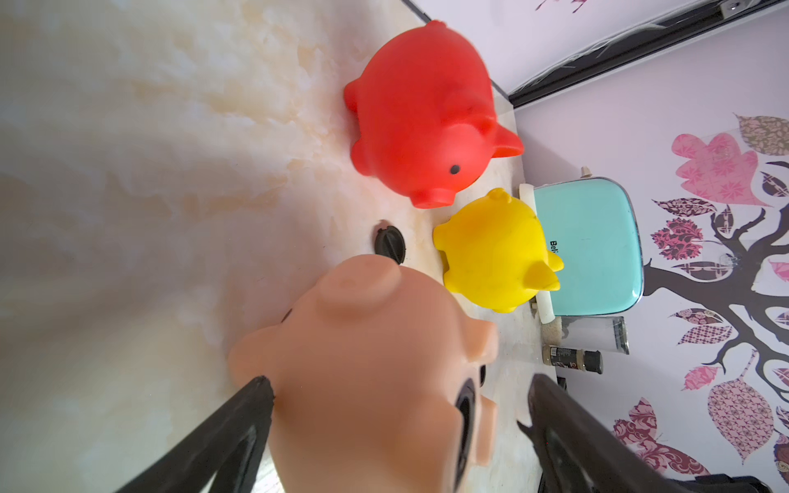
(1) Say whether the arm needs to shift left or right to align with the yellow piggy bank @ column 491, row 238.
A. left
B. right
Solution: B
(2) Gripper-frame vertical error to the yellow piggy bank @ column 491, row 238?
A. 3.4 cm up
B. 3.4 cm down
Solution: B
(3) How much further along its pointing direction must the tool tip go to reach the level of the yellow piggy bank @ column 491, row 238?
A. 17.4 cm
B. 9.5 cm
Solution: A
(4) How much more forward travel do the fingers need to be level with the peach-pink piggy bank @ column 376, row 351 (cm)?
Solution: 0.7 cm.
